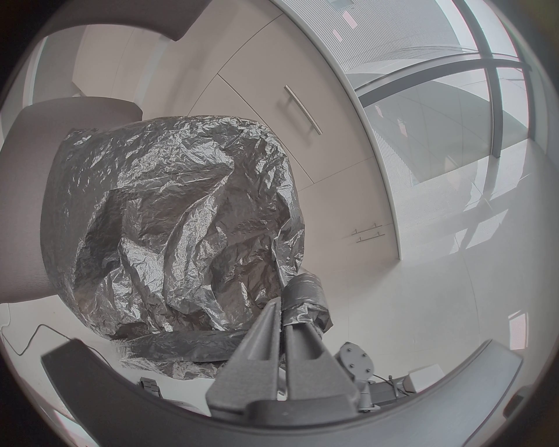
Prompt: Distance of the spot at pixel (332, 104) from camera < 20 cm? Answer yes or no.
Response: no

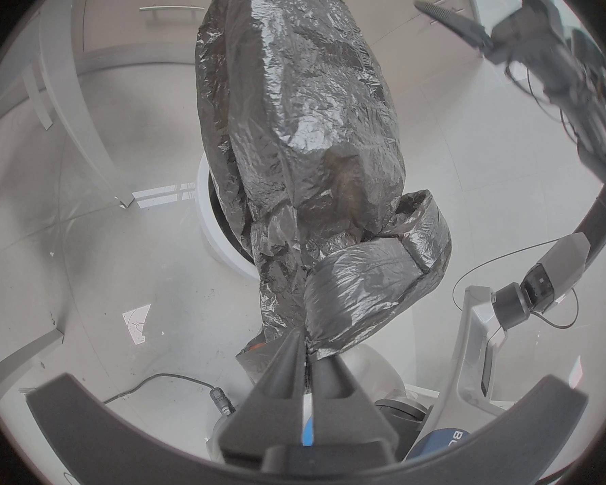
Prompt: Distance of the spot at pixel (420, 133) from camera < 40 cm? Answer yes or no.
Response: no

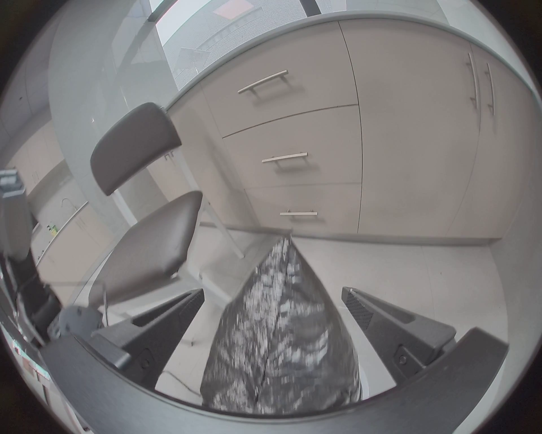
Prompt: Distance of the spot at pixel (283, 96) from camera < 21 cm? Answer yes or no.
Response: no

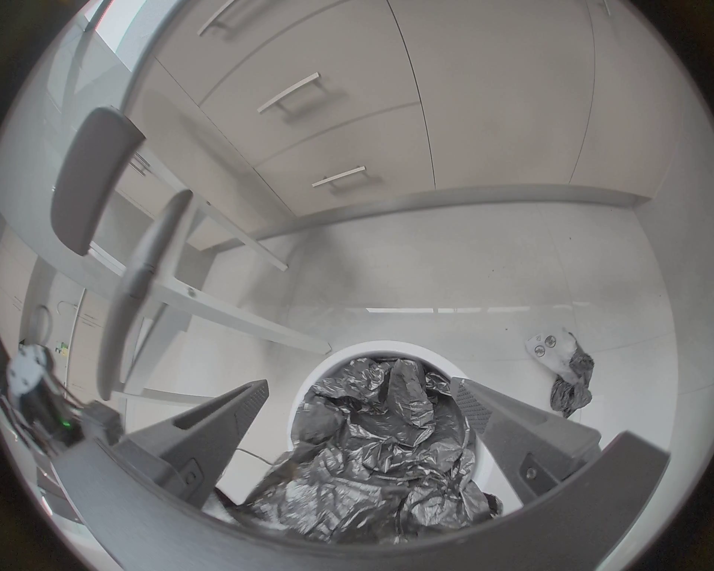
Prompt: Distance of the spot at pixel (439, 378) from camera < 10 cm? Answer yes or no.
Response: no

